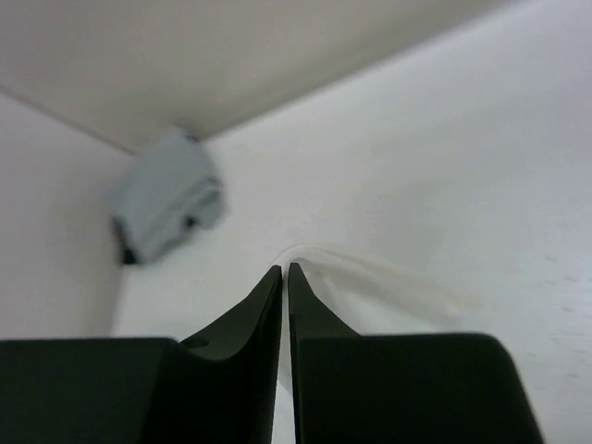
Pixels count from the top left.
What distance separates the camisole at [369, 273] from the camera? Round it.
41 cm

Need the farther of the spot at [234, 232] and the spot at [73, 203] from the camera.
The spot at [73, 203]

Measure how far the camisole at [369, 273] and the spot at [270, 80] are from each other. Round it.
34 cm

Please tell me the depth of the spot at [270, 80] as seen from the camera. Round it.
56 cm

Which is more close to camera, the spot at [69, 117] or the spot at [166, 46]?
The spot at [166, 46]

farther from camera: the spot at [245, 51] or the spot at [448, 314]?
The spot at [245, 51]

In three-dimensional space, how far apart are the spot at [448, 314] and the spot at [245, 51]? Round it.
43 cm

